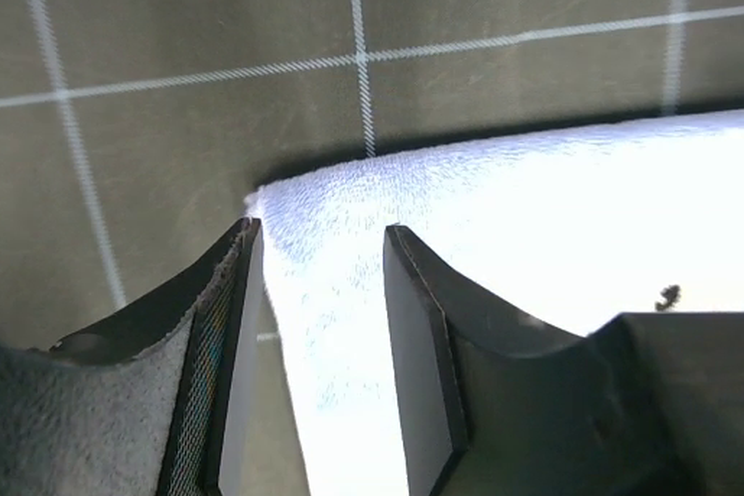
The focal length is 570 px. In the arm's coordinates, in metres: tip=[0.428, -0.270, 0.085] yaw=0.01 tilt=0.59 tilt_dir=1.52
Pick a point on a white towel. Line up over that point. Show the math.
White towel: pixel (580, 220)
Going straight down, the gripper lands at: (317, 171)
Error right in the image ~ 0.096 m
Error up in the image ~ -0.019 m
Image right, in the arm's axes = (cos(yaw), sin(yaw)) = (cos(0.01), sin(0.01)) = (1.000, 0.010)
Image up, in the arm's axes = (-sin(yaw), cos(yaw)) = (-0.010, 1.000)
Move = error right * image right + error up * image up = 0.096 * (1.000, 0.010) + (-0.019) * (-0.010, 1.000) = (0.096, -0.018) m
New position = tip + move = (0.428, -0.270) + (0.096, -0.018) = (0.524, -0.288) m
Distance to move = sqrt(0.096**2 + (-0.018)**2) = 0.098 m
Lined up to begin with (within 0.02 m)? 0.098 >= 0.02, so no
